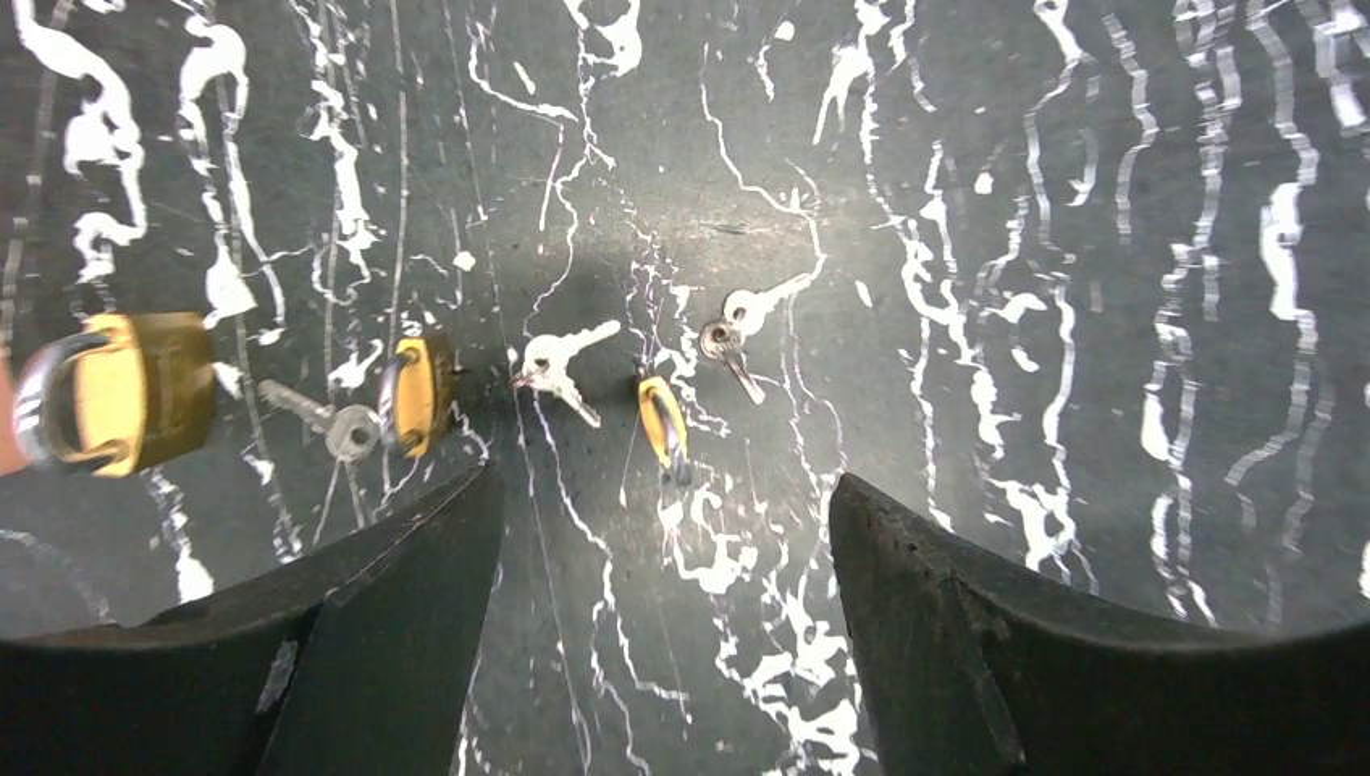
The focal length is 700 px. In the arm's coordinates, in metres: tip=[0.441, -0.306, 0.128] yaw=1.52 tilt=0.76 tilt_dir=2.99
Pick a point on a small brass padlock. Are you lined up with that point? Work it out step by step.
Small brass padlock: pixel (139, 356)
Going straight down, the gripper lands at: (636, 411)
Error right in the picture: about -0.146 m
Error up in the picture: about 0.022 m
Picture right, in the arm's axes = (cos(yaw), sin(yaw)) = (cos(1.52), sin(1.52)) = (0.051, 0.999)
Picture up, in the arm's axes = (-sin(yaw), cos(yaw)) = (-0.999, 0.051)
Move = error right * picture right + error up * picture up = -0.146 * (0.051, 0.999) + 0.022 * (-0.999, 0.051) = (-0.029, -0.145) m
Goal = tip + move = (0.441, -0.306) + (-0.029, -0.145) = (0.412, -0.451) m
Distance to move = sqrt((-0.029)^2 + (-0.145)^2) = 0.148 m
Lined up (within 0.02 m)? 0.148 >= 0.02, so no
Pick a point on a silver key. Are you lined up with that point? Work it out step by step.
Silver key: pixel (349, 427)
Going straight down, the gripper lands at: (636, 411)
Error right in the picture: about -0.101 m
Error up in the picture: about -0.006 m
Picture right, in the arm's axes = (cos(yaw), sin(yaw)) = (cos(1.52), sin(1.52)) = (0.051, 0.999)
Picture up, in the arm's axes = (-sin(yaw), cos(yaw)) = (-0.999, 0.051)
Move = error right * picture right + error up * picture up = -0.101 * (0.051, 0.999) + (-0.006) * (-0.999, 0.051) = (0.001, -0.101) m
Goal = tip + move = (0.441, -0.306) + (0.001, -0.101) = (0.442, -0.407) m
Distance to move = sqrt(0.001^2 + (-0.101)^2) = 0.101 m
Lined up (within 0.02 m)? 0.101 >= 0.02, so no
